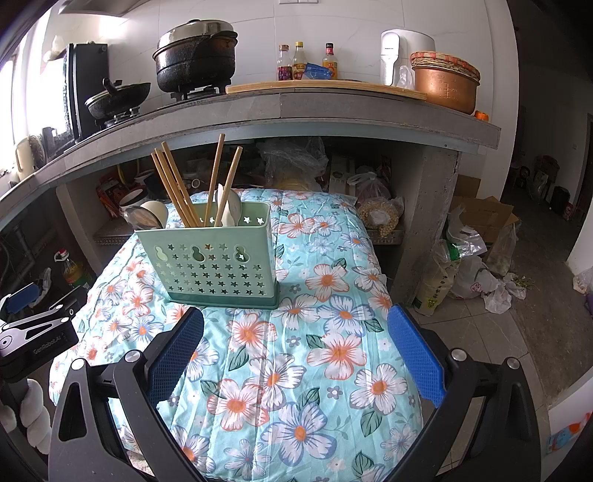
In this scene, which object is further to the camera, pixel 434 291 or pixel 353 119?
pixel 434 291

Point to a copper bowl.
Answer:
[445,85]

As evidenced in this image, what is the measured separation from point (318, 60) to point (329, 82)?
1.883ft

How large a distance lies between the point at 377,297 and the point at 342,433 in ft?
0.672

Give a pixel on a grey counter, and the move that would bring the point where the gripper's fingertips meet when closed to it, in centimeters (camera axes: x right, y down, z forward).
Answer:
[334, 107], offset (8.4, -32.6, 28.4)

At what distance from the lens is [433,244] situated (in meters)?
0.671

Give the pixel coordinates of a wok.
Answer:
(118,96)

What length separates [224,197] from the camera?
0.217 m

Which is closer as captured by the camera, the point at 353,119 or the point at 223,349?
the point at 223,349

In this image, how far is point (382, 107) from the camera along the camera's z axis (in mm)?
403

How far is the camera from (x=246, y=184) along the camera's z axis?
776 mm

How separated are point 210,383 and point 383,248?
0.742 meters

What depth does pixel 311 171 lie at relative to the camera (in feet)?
2.122

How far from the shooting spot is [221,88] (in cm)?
61.9

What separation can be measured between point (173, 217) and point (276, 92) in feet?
1.234

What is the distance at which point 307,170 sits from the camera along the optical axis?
0.643 meters

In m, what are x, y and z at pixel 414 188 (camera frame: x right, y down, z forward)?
(0.358, -0.168, 0.594)

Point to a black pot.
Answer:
(196, 56)

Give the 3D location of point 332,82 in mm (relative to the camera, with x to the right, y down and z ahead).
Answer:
(79, -335, 377)

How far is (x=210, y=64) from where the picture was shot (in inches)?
18.84

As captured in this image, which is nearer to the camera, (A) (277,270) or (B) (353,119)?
(A) (277,270)
